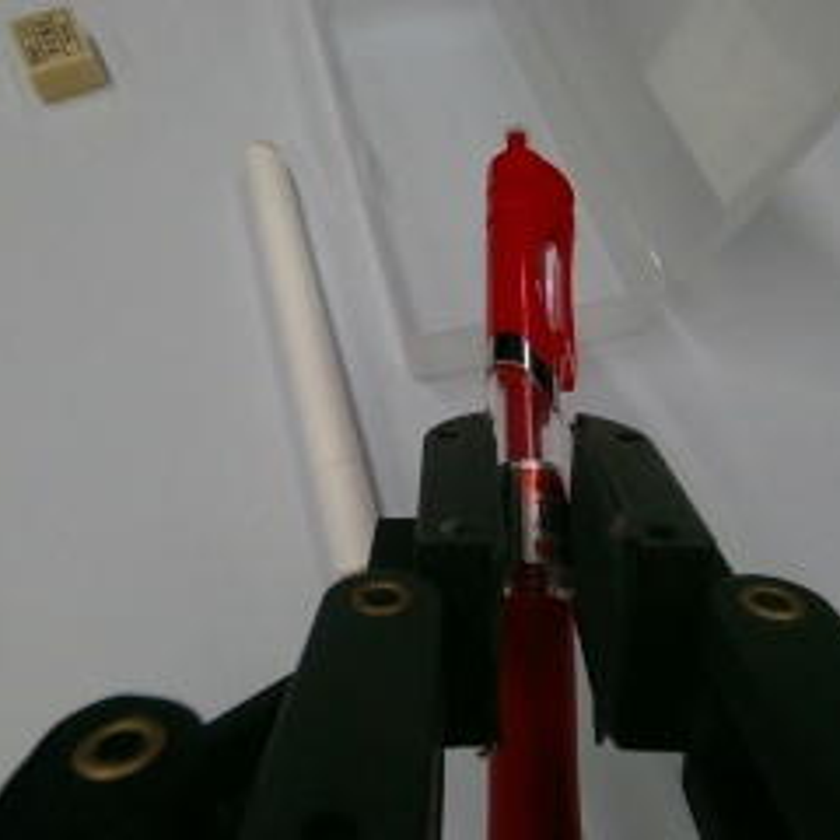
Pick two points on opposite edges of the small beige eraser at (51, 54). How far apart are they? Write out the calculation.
True size ~ 2.2 cm
Opposite edges: (27, 63), (90, 42)
Apparent size = sqrt((90 - 27)**2 + (63 - 42)**2) = 66 px
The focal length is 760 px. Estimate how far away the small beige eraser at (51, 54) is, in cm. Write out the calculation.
Distance from the camera = focal length * true size / apparent size = 760 * 2.2 / 66 = 25.3 cm
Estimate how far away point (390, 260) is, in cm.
22.7
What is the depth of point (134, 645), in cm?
17.2
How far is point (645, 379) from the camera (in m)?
0.21
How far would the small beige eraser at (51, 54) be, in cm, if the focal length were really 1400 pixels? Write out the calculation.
Distance from the camera = focal length * true size / apparent size = 1400 * 2.2 / 66 = 46.7 cm
